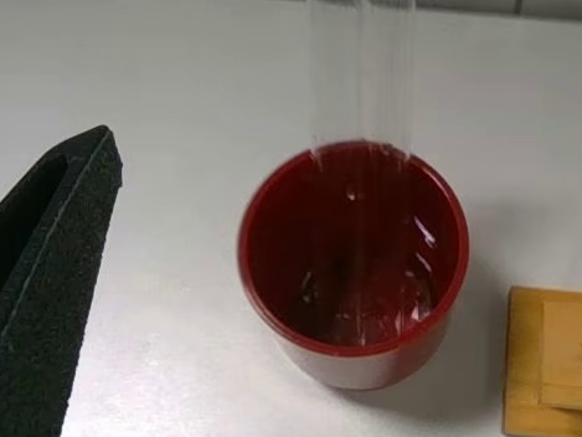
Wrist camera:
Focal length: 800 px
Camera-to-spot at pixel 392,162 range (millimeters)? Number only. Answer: 305
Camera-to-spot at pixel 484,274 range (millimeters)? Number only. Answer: 374
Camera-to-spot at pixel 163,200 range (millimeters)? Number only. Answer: 413
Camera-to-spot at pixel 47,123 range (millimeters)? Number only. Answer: 443
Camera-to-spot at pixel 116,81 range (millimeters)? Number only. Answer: 450
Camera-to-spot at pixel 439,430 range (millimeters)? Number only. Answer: 348
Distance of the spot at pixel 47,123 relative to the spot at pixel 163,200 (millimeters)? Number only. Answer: 84
